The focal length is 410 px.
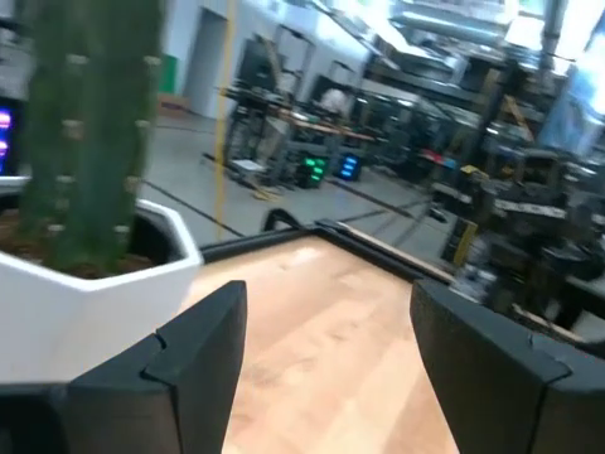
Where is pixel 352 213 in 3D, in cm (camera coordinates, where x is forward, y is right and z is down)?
(412.0, 49.7, -13.3)

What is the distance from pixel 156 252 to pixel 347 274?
45.6 cm

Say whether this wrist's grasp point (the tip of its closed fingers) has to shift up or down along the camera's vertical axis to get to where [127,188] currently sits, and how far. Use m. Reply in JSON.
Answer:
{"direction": "up", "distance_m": 0.041}

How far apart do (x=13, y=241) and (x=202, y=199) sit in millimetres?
3013

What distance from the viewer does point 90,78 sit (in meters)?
0.189

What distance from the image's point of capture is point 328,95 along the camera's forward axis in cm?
457.3

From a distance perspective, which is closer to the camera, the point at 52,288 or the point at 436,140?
the point at 52,288

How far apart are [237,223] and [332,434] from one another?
2678 millimetres

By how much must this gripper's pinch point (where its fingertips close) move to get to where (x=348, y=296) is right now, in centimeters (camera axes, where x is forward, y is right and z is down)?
(49.9, 6.0, 8.4)

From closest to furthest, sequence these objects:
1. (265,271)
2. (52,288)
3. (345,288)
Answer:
(52,288)
(265,271)
(345,288)

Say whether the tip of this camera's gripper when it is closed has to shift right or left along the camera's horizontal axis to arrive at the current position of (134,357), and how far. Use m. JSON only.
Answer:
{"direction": "left", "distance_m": 0.035}

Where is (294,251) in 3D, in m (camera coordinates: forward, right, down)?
(0.712, -0.015, 0.043)

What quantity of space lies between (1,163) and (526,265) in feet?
6.666

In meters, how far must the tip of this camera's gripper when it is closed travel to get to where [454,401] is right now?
0.038

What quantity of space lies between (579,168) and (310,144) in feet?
12.777

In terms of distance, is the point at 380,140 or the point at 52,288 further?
the point at 380,140

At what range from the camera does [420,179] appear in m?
4.855

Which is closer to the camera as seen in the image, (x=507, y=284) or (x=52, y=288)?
(x=52, y=288)

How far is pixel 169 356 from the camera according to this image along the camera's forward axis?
0.213 feet

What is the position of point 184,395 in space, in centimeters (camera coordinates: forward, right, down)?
(6.2, -1.8, 2.6)

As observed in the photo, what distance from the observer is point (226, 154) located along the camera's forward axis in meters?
4.222

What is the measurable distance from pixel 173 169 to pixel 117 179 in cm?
362.3

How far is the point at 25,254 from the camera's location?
0.702 ft

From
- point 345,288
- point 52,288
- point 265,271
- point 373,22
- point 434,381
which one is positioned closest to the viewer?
point 434,381

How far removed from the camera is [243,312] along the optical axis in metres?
0.099

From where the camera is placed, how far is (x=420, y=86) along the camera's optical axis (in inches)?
183.78

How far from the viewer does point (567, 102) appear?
43.26 inches
